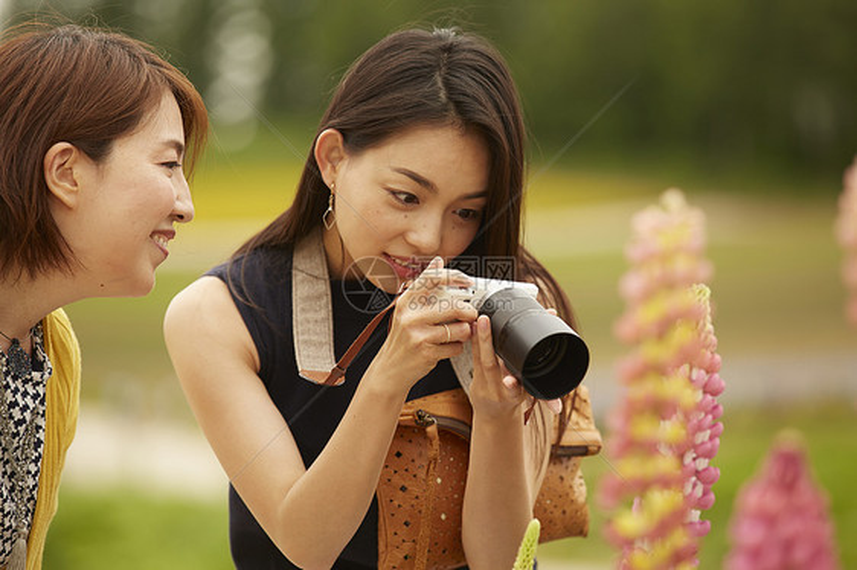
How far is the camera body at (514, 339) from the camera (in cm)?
332.8
